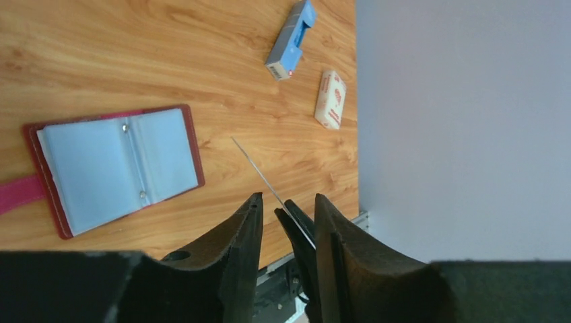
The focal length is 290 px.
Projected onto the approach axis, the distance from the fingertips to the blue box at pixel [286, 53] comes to three hundred fifty-three millimetres.
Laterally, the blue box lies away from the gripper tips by seven millimetres to the left.
